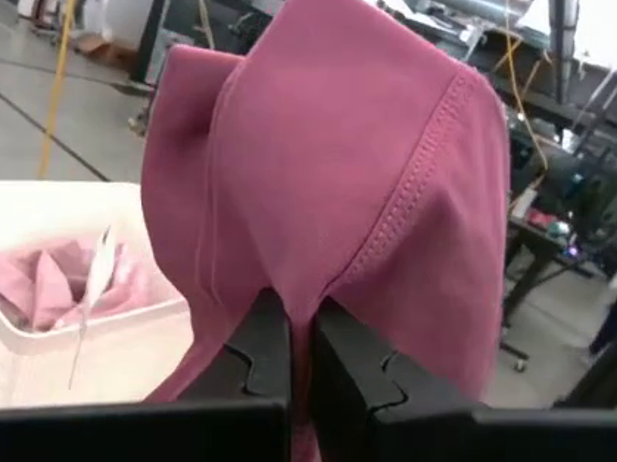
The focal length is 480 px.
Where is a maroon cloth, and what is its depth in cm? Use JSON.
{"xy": [283, 292], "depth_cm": 10.2}
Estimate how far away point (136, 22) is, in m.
5.828
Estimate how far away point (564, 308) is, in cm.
507.5
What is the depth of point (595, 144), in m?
4.093
